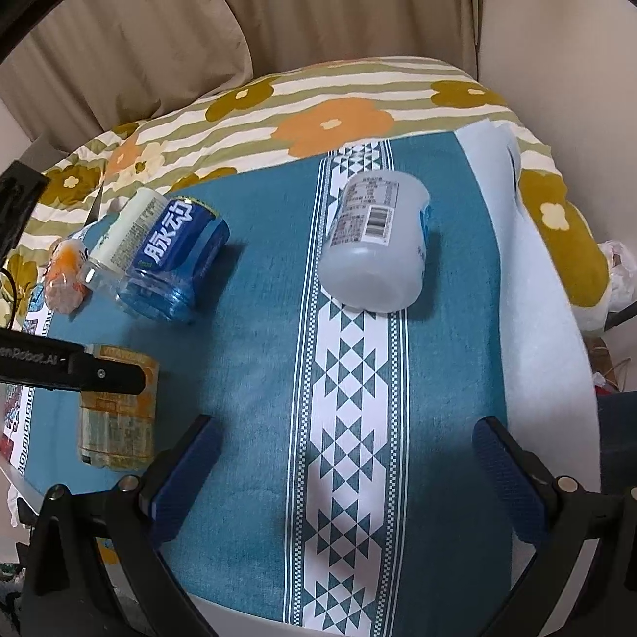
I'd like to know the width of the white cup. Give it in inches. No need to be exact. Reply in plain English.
It measures about 2 inches.

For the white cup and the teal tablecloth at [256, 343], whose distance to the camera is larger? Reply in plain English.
the teal tablecloth

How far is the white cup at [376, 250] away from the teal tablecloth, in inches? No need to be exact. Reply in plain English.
~4 inches

